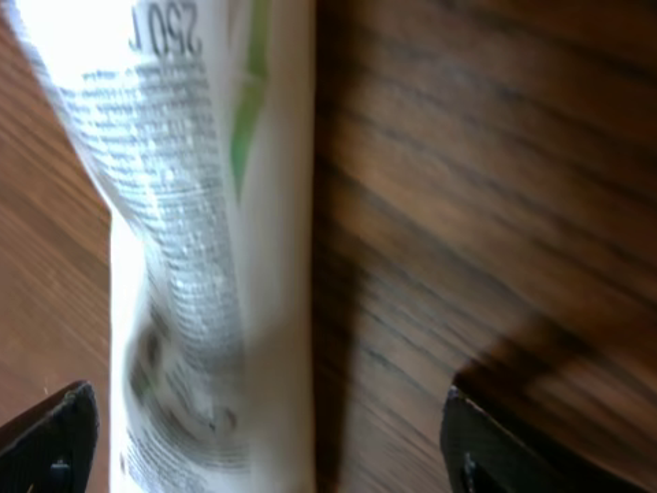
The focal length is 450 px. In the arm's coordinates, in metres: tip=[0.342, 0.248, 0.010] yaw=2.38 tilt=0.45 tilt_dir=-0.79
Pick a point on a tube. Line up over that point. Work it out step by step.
Tube: pixel (177, 77)
Where the gripper would land: (275, 396)
Gap right in the image ≈ -0.012 m
Gap up in the image ≈ 0.066 m
Image right, in the arm's axes = (cos(yaw), sin(yaw)) = (cos(2.38), sin(2.38)) = (-0.724, 0.690)
Image up, in the arm's axes = (-sin(yaw), cos(yaw)) = (-0.690, -0.724)
Move = gap right · image right + gap up · image up = -0.012 · (-0.724, 0.690) + 0.066 · (-0.690, -0.724) = (-0.037, -0.056) m
New position = tip + move = (0.342, 0.248) + (-0.037, -0.056) = (0.305, 0.192) m
Distance to move = √((-0.037)² + (-0.056)²) = 0.067 m
Lined up to begin with (within 0.02 m)? 0.067 ≥ 0.02, so no
